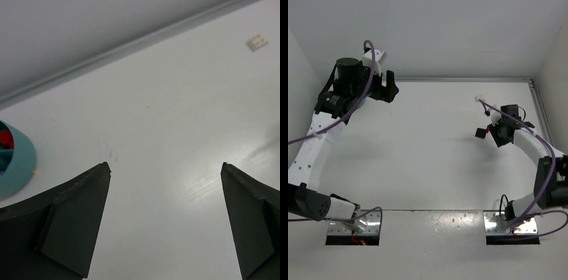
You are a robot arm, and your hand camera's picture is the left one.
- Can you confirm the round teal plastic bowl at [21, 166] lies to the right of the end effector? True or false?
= false
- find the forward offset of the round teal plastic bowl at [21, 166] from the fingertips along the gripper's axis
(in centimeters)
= 15.4
